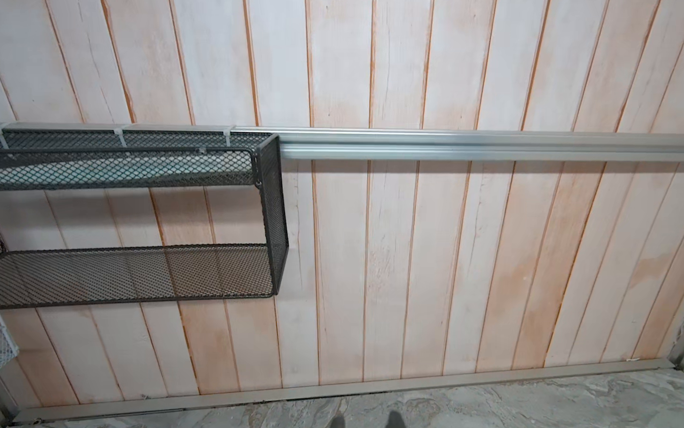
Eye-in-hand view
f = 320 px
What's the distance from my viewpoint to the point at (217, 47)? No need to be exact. Close to 372 mm.
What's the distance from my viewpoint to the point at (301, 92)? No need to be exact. Close to 388 mm.
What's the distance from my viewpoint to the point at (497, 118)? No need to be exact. Close to 400 mm.
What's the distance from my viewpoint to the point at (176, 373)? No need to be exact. Close to 508 mm.
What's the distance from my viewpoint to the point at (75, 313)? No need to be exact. Close to 470 mm.
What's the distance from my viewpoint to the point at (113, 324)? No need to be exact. Close to 478 mm.
